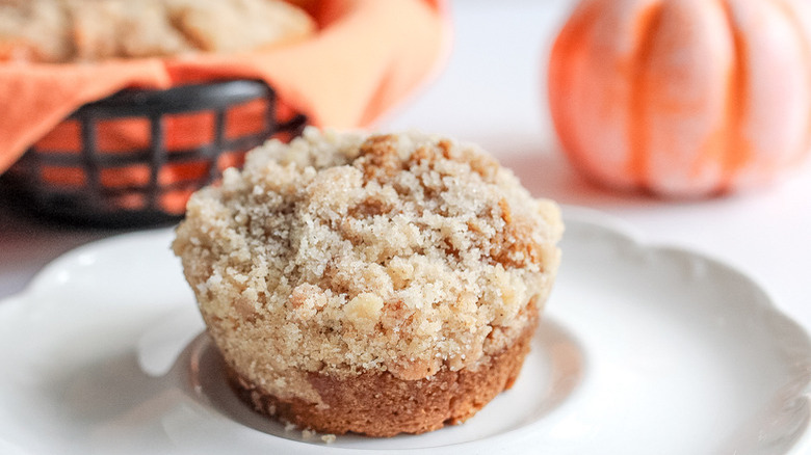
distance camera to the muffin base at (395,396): 25.2 centimetres
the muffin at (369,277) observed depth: 24.3 centimetres
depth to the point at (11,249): 34.8 centimetres
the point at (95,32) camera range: 34.6 centimetres
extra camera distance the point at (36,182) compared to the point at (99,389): 7.6 centimetres
